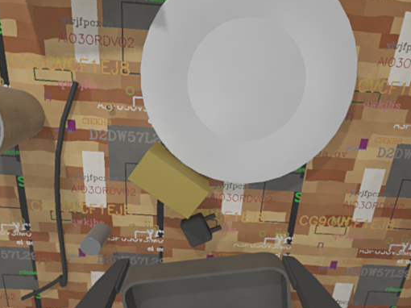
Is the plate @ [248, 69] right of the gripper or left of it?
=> right
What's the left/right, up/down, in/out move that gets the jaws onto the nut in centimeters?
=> left by 12.9cm, up by 6.0cm, forward by 20.1cm
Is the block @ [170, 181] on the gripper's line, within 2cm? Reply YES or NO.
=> NO
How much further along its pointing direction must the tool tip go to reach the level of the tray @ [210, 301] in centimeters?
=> about 17.8cm
